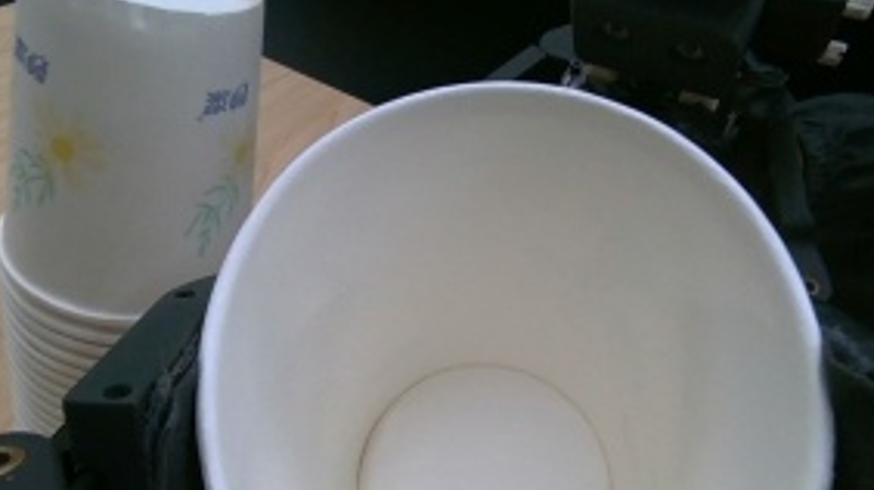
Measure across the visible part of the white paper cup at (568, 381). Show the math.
True span ≈ 6.6 cm
Opposite edges: (203, 381), (819, 381)
Span in the image = 819 - 203 = 616 px
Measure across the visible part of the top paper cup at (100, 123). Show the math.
True span ≈ 5.5 cm
Opposite edges: (13, 119), (254, 131)
Span in the image = √((254 - 13)² + (131 - 119)²) = 241 px
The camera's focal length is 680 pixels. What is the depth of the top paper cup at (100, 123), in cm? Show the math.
Depth = focal length · true span / span in the image = 680 · 5.5 / 241 = 15.5 cm
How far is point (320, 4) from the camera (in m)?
0.774
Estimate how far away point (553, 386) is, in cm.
12.5
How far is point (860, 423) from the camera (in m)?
0.068
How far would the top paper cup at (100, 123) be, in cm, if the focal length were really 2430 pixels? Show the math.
Depth = focal length · true span / span in the image = 2430 · 5.5 / 241 = 55.5 cm
